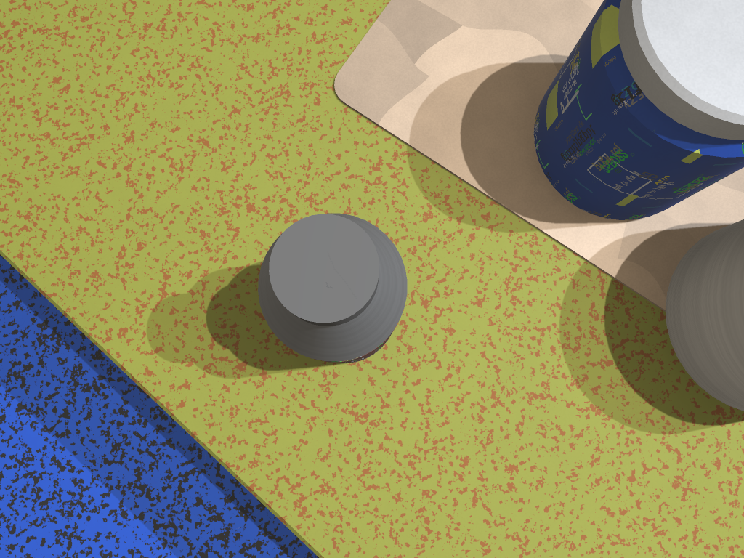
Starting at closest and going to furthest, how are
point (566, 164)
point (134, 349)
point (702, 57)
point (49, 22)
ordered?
1. point (702, 57)
2. point (566, 164)
3. point (134, 349)
4. point (49, 22)

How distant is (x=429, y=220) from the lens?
0.970 ft

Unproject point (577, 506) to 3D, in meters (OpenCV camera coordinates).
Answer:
(0.092, 0.102, 0.277)

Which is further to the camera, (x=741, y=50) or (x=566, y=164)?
(x=566, y=164)

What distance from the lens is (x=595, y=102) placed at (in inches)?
8.70

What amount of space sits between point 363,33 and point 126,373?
20.0 centimetres

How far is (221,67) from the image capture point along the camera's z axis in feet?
1.006

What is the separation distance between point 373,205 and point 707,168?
0.142 m

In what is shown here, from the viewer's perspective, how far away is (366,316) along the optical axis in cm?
18.6

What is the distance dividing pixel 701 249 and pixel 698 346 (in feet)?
0.145

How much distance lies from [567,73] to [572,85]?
0.012 metres

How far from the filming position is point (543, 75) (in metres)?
0.304

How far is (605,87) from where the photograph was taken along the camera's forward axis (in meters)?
0.211

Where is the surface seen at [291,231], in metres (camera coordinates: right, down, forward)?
(-0.022, -0.013, 0.170)

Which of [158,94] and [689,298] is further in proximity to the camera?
[158,94]

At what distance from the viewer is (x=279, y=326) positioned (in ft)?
0.646

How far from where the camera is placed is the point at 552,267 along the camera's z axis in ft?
0.960

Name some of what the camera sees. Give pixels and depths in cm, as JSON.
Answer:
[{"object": "bottle", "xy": [333, 288], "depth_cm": 16.8}]
